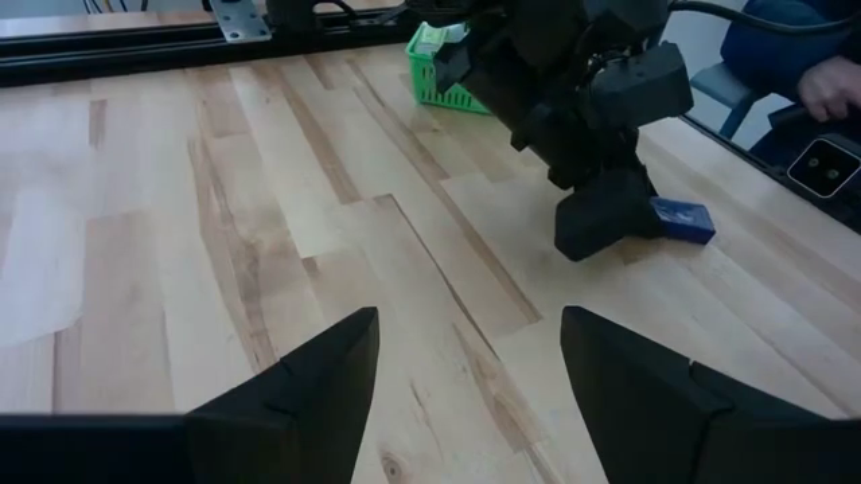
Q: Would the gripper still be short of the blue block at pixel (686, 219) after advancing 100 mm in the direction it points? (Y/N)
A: Y
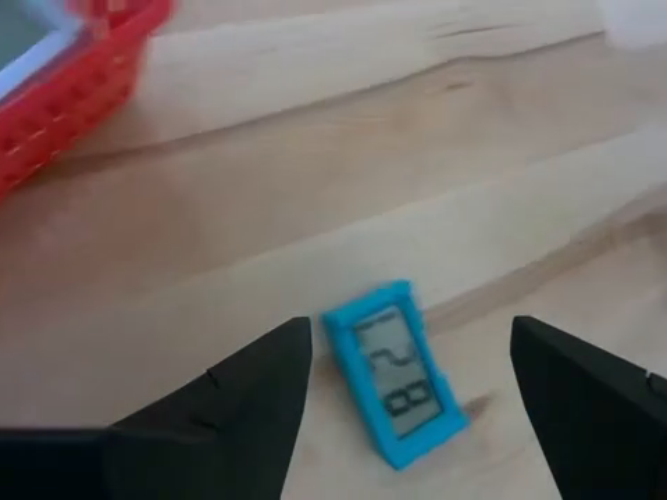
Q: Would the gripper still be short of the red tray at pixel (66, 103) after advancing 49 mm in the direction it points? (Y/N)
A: N
